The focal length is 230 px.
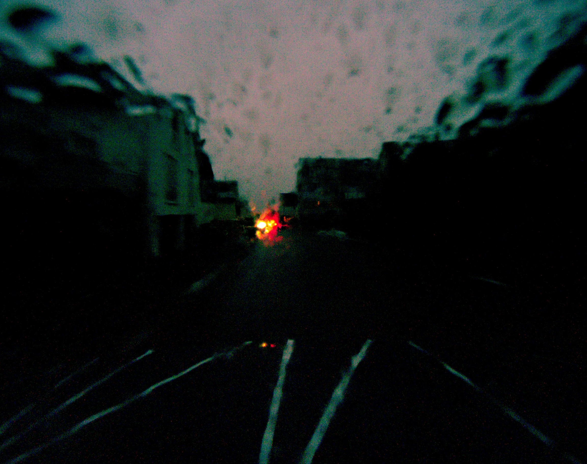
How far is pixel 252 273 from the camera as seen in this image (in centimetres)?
789

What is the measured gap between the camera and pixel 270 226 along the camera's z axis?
2181 inches

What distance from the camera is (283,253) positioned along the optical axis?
40.4ft

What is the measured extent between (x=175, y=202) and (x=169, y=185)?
1.12 m

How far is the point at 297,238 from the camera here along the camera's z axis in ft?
70.8

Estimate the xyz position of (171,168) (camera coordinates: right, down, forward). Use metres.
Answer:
(-6.09, -3.17, 11.50)

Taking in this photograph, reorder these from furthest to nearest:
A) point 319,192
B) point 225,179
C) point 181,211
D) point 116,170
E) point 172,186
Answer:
point 225,179
point 319,192
point 181,211
point 172,186
point 116,170

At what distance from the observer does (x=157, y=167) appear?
947 centimetres

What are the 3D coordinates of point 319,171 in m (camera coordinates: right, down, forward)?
(4.95, -11.47, 43.83)

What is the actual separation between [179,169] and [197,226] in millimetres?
5383

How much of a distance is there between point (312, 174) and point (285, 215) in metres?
26.8

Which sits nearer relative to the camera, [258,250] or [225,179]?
[258,250]

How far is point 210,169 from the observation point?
2465 centimetres

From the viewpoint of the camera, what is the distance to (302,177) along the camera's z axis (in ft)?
142

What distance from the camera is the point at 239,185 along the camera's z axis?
169ft

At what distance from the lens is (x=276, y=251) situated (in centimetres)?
1289

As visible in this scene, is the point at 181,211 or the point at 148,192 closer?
the point at 148,192

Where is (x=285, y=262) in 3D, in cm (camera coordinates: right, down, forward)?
(-33, 126, 955)

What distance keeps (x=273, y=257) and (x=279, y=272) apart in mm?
3181

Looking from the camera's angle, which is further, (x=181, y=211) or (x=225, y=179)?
(x=225, y=179)

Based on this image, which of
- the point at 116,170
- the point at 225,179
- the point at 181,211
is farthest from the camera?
the point at 225,179

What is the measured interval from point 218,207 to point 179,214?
3665 cm

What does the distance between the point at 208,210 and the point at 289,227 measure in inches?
705
